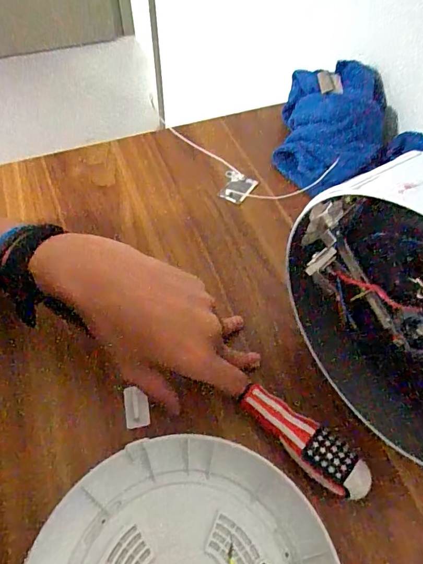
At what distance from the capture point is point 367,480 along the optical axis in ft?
0.989

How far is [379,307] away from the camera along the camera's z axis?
289mm

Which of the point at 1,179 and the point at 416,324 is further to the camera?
the point at 1,179

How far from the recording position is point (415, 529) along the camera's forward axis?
31.0 cm

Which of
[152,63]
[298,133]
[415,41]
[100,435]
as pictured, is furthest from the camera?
[415,41]

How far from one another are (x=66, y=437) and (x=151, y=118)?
0.410m

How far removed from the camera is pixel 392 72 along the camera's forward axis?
2.248ft

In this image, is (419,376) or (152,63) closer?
(419,376)

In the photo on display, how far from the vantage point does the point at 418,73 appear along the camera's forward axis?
0.710 meters

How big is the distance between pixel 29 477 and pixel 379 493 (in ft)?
0.939

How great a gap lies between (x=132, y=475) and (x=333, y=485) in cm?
15.2

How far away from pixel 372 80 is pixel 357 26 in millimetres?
132

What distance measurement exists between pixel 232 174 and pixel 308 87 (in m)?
0.150

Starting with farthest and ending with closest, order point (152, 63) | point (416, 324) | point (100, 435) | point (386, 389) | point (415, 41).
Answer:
1. point (415, 41)
2. point (152, 63)
3. point (100, 435)
4. point (386, 389)
5. point (416, 324)

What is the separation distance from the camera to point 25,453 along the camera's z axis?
0.344 m

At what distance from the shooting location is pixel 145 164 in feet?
1.821

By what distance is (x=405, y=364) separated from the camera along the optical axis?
305 mm

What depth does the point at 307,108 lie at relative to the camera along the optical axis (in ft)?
1.702

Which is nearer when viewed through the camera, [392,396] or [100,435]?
[392,396]

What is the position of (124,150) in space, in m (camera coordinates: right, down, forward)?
(-0.122, -0.184, 0.568)

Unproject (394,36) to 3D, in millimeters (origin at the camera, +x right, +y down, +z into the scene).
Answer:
(273, -367, 609)

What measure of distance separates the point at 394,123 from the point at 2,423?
0.545 metres

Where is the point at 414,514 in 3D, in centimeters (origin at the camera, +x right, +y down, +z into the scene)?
(15.7, 17.9, 31.5)
